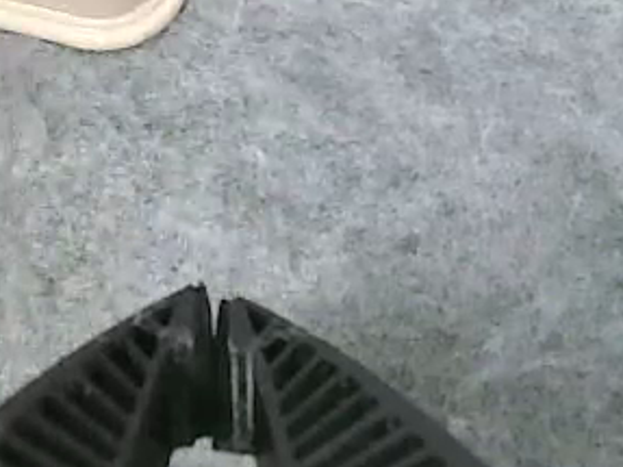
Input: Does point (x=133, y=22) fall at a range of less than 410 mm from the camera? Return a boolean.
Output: True
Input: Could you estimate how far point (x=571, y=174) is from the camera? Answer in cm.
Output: Approximately 19.9 cm.
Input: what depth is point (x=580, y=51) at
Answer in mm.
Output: That's 211 mm.
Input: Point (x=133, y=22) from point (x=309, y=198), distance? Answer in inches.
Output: roughly 2.1 in
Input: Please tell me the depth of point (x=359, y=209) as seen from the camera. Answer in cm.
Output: Depth: 19.4 cm.
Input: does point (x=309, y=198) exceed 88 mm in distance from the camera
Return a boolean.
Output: True
